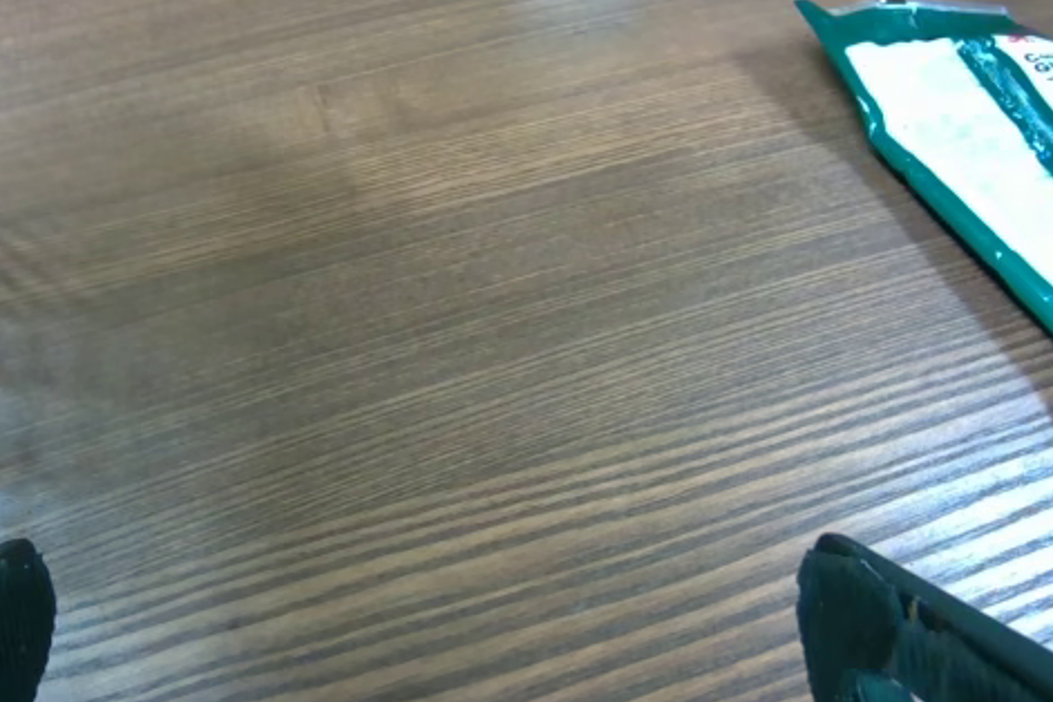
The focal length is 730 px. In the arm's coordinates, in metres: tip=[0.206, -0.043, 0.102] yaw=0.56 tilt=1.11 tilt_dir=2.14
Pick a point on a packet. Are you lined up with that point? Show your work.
Packet: pixel (1000, 115)
Going straight down, the gripper lands: below the picture
Gap right in the picture ≈ 0.241 m
Gap up in the picture ≈ 0.226 m
Picture right, in the arm's axes = (cos(yaw), sin(yaw)) = (cos(0.56), sin(0.56)) = (0.847, 0.531)
Picture up, in the arm's axes = (-sin(yaw), cos(yaw)) = (-0.531, 0.847)
Move = gap right · picture right + gap up · picture up = 0.241 · (0.847, 0.531) + 0.226 · (-0.531, 0.847) = (0.084, 0.319) m
Target = tip + move = (0.206, -0.043) + (0.084, 0.319) = (0.290, 0.276) m
Distance to move = √(0.084² + 0.319²) = 0.330 m
Lined up (within 0.02 m)? 0.330 ≥ 0.02, so no
